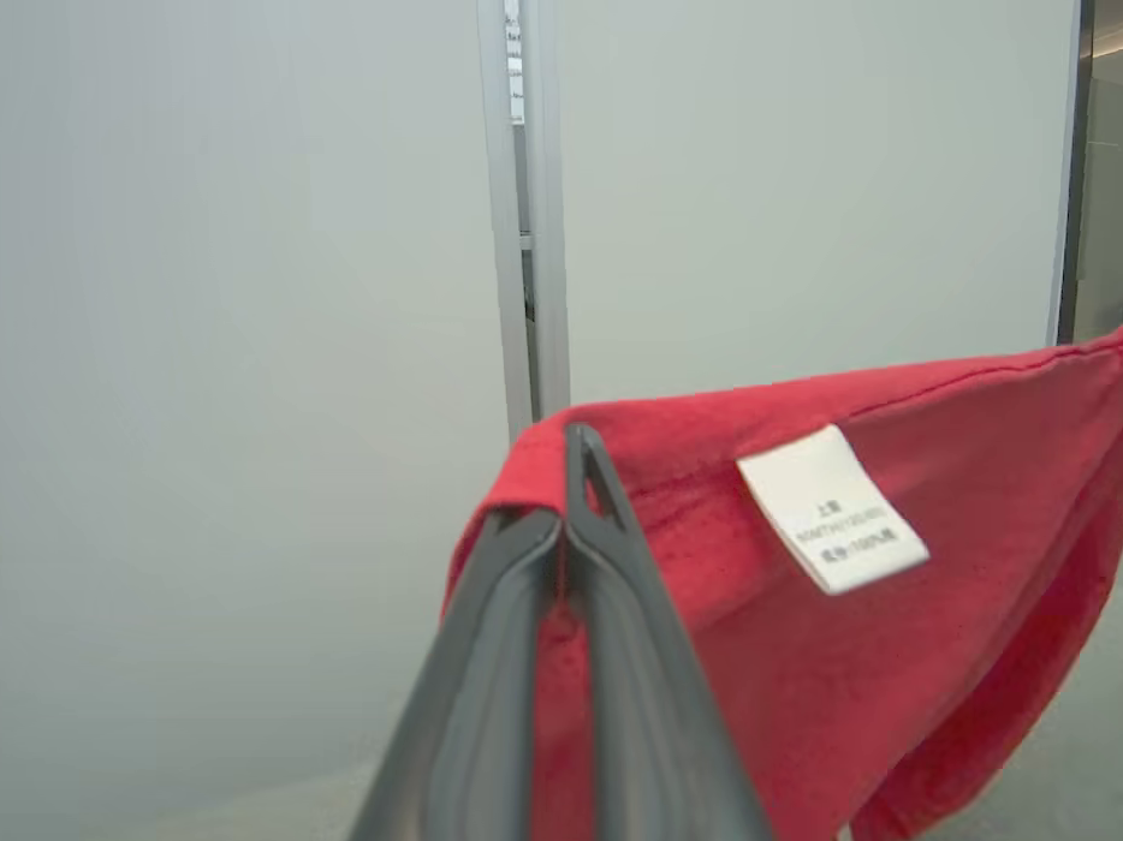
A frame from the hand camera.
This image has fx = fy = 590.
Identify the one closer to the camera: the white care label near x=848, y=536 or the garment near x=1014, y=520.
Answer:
Comparing the white care label near x=848, y=536 and the garment near x=1014, y=520, the smaller distance from the camera belongs to the white care label.
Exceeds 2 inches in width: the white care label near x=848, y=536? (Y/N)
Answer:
N
